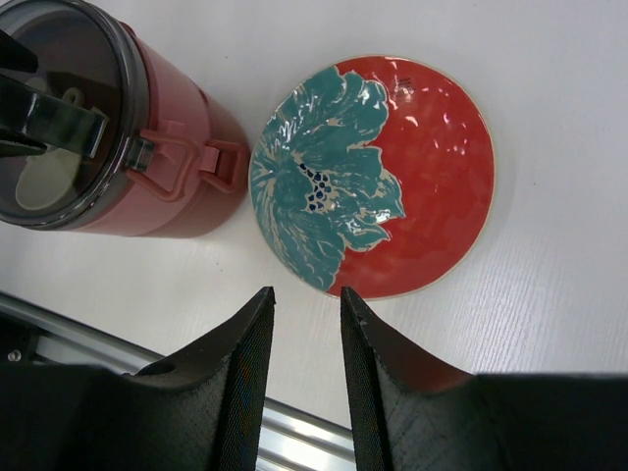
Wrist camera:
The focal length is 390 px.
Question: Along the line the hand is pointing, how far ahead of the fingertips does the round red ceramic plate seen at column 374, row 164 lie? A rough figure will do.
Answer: Approx. 19 cm.

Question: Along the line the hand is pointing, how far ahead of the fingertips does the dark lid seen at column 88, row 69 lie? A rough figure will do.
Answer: Approx. 15 cm.

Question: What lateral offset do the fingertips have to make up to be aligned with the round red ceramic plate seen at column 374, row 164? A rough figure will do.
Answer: Right 6 cm.

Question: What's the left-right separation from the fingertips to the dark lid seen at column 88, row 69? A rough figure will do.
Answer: Left 13 cm.

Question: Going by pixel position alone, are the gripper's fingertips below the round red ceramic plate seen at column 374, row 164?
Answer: Yes.

